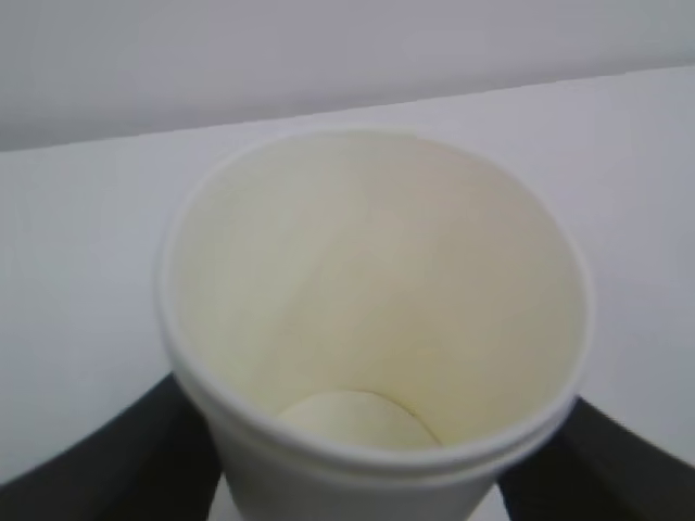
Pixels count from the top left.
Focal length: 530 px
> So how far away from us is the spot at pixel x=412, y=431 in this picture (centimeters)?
14.4 cm.
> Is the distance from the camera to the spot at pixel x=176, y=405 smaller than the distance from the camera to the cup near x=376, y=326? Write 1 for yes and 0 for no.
1
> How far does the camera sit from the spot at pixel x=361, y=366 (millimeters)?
146 mm.
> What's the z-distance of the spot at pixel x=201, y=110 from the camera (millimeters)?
346 mm.
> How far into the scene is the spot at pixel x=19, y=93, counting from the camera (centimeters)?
29.4 cm.
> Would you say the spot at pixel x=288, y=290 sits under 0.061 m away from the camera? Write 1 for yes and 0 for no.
0
